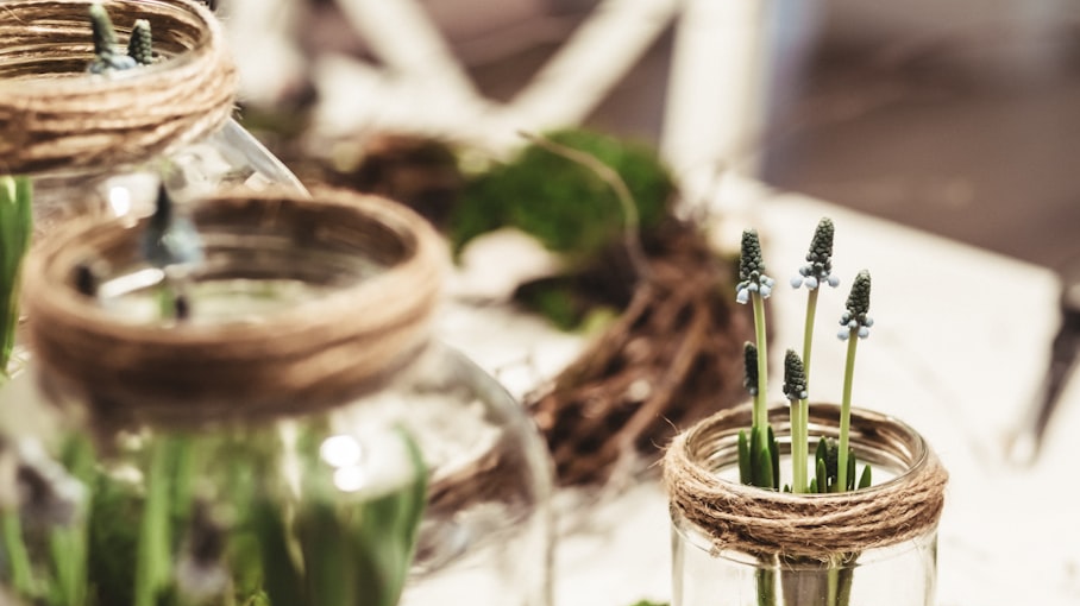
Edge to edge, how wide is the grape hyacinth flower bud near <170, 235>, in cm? roughly 1.5 centimetres
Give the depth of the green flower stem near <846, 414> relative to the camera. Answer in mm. 595 millimetres, roughly.
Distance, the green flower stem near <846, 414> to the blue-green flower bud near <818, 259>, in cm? approx 5.3 centimetres
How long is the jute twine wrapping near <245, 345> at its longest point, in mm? Around 98 millimetres long.
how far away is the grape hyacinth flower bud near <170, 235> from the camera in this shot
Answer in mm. Somewhere near 521 millimetres.
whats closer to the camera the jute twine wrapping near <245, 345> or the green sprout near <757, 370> The jute twine wrapping is the nearer one.
